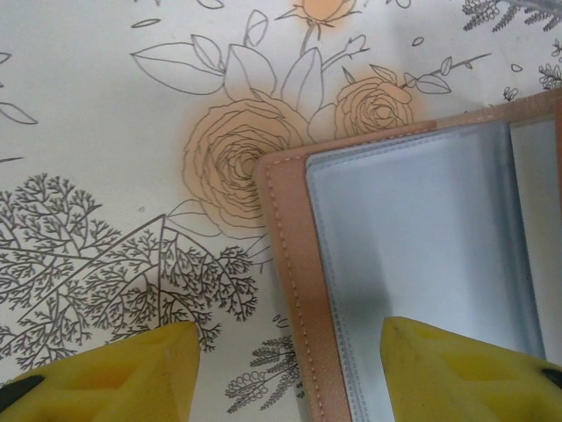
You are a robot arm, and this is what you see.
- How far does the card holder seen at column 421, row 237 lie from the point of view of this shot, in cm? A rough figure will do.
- 10 cm
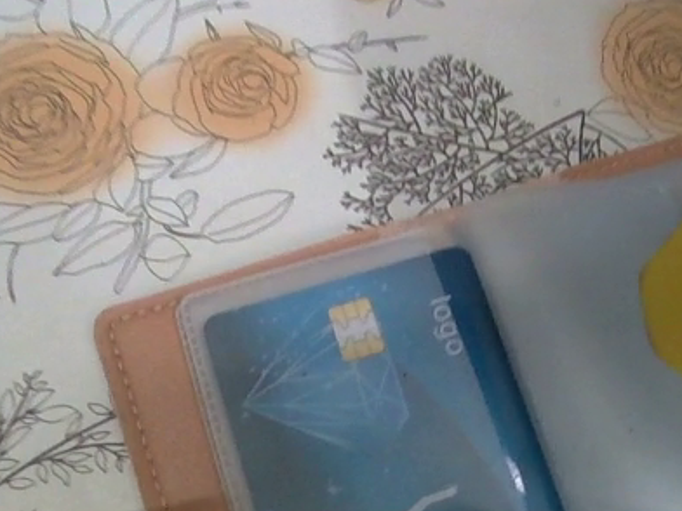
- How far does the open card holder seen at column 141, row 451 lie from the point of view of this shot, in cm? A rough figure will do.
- 13 cm
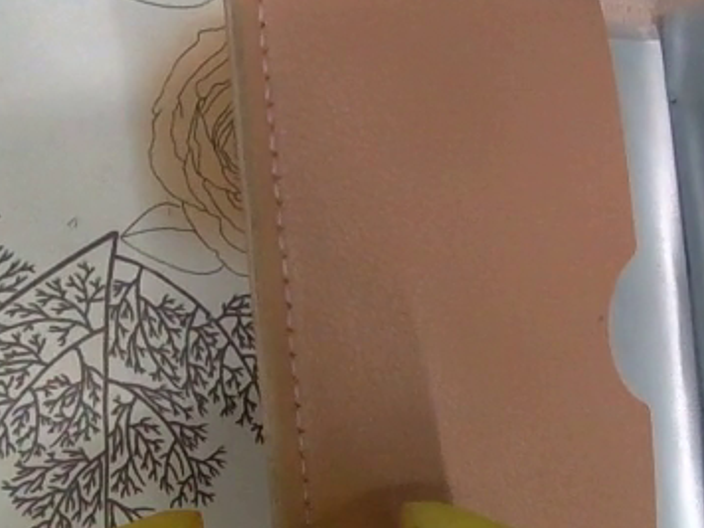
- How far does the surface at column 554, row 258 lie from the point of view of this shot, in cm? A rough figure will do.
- 11 cm
